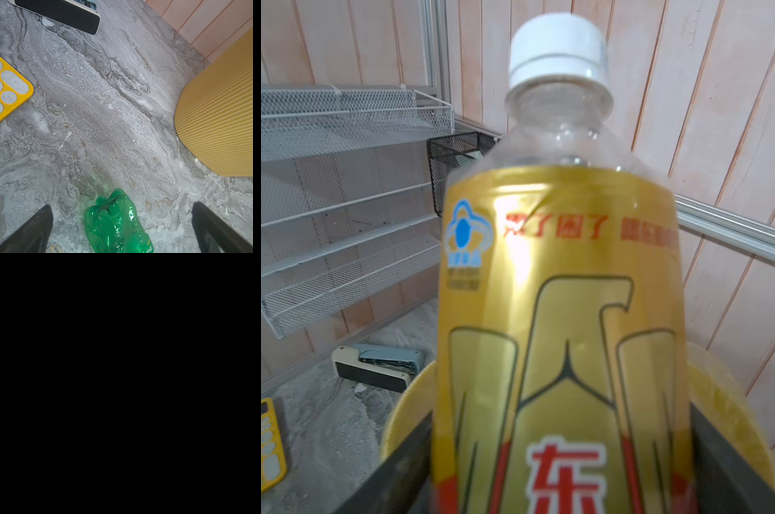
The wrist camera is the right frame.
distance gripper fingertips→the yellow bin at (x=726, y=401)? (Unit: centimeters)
23.0 cm in a straight line.
